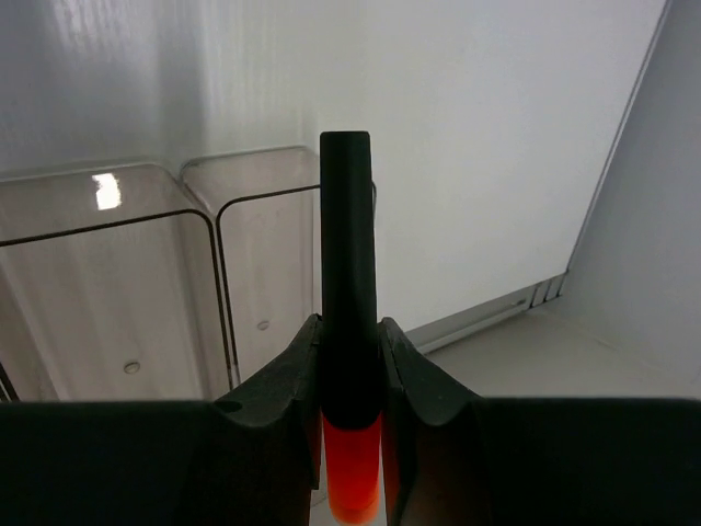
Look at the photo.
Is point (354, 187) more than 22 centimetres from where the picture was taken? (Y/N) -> N
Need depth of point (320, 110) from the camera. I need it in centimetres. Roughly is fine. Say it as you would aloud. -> Twenty-four centimetres
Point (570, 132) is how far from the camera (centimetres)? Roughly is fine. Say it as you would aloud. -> Thirty-eight centimetres
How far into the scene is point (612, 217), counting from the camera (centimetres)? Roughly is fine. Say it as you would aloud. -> Fifty-two centimetres
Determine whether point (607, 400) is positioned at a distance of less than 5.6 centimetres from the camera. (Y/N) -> Y
